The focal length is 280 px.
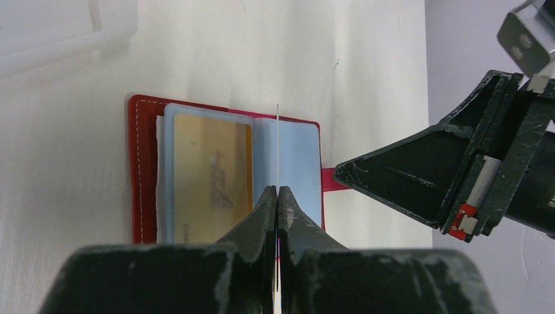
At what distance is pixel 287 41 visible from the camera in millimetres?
233

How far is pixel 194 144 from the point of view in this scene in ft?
0.491

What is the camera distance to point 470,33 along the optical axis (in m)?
0.603

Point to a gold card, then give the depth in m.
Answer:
(209,169), 0.155 m

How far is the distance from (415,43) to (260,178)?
498mm

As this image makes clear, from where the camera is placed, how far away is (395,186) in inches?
7.55

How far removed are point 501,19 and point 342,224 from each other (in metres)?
0.595

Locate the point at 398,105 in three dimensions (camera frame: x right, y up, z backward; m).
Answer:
(0.179, 0.080, -0.431)

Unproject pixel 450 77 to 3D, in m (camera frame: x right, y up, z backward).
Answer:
(0.371, 0.177, -0.618)

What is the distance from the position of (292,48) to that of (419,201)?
0.154 metres

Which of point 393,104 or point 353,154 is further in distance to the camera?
point 393,104

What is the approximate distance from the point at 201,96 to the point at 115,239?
88 millimetres

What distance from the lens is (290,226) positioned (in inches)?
3.55

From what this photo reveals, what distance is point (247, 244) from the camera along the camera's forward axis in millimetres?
75

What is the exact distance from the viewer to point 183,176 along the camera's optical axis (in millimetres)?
144

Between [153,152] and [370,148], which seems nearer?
[153,152]

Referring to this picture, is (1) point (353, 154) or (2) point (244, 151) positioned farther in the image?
(1) point (353, 154)

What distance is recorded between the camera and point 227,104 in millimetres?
181
